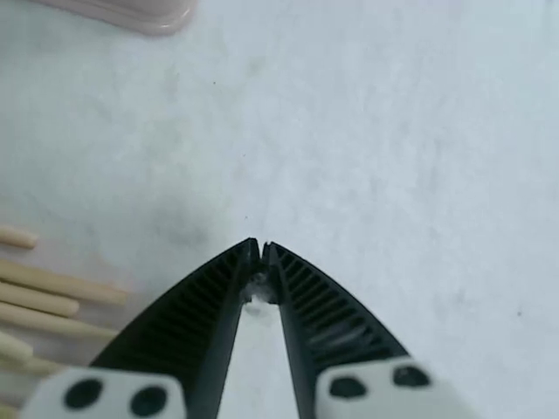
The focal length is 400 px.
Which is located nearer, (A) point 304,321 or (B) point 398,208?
(A) point 304,321

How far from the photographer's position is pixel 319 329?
9.4 centimetres

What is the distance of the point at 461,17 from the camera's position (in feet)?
0.881

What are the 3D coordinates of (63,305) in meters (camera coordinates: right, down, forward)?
(-0.082, 0.040, 0.155)

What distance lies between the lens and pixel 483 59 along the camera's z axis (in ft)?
0.876

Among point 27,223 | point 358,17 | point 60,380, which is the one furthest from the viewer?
point 358,17

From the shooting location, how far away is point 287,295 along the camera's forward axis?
0.107 m

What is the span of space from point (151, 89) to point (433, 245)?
16.8 cm

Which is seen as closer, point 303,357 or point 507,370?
point 303,357

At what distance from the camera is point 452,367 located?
0.205 meters

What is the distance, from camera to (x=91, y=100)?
17.8 centimetres

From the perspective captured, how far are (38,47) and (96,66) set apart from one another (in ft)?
0.082

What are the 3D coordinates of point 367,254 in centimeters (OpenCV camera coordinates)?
(4.8, 2.6, 20.5)

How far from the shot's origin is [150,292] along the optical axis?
167mm

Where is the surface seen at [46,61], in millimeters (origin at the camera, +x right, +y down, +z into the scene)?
(-101, -63, 177)

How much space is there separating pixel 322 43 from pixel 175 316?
0.184 meters

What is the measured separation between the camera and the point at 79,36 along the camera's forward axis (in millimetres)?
184

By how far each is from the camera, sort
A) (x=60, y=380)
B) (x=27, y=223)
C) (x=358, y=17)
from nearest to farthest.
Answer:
(x=60, y=380), (x=27, y=223), (x=358, y=17)

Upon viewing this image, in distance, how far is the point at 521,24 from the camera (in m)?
0.291

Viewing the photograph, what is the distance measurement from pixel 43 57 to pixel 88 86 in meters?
0.023

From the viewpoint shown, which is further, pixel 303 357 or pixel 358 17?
pixel 358 17

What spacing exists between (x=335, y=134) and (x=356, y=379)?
0.155 meters

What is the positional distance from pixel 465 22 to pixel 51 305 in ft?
0.962
